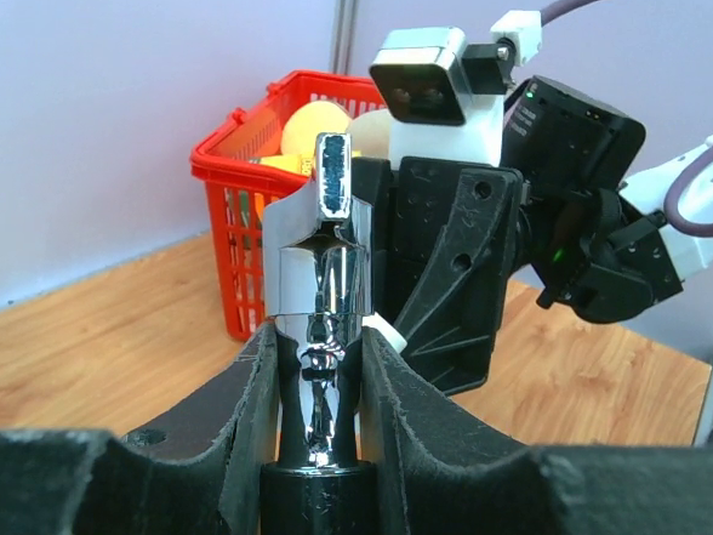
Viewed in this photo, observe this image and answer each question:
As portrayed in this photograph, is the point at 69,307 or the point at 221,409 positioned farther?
the point at 69,307

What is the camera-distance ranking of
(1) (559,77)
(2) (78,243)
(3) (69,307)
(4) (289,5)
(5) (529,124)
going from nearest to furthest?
(5) (529,124) < (3) (69,307) < (2) (78,243) < (1) (559,77) < (4) (289,5)

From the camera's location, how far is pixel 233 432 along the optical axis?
7.9 cm

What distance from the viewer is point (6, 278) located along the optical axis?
2.074ft

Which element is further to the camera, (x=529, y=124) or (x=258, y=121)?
(x=258, y=121)

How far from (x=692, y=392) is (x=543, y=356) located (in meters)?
0.18

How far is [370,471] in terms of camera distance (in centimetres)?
10.9

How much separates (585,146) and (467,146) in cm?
7.7

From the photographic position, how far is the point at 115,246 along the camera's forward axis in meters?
0.74

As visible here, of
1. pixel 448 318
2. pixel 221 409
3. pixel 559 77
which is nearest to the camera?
pixel 221 409

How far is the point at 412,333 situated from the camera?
0.22m

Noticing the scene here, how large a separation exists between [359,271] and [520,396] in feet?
1.80

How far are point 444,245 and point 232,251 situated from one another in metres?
0.36

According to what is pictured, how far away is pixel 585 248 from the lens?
311 mm

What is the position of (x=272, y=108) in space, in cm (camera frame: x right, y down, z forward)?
(-11.6, -21.7, 71.3)

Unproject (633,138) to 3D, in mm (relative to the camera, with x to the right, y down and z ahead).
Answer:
(151, -70, 294)

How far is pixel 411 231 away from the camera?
10.30 inches

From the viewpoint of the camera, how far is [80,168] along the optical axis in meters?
0.66

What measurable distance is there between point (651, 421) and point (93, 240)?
0.75 meters

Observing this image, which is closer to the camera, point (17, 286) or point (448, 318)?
point (448, 318)

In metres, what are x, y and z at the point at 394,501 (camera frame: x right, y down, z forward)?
(0.006, 0.037, 0.082)

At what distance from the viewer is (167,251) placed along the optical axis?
78.0cm

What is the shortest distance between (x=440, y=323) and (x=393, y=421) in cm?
14.6
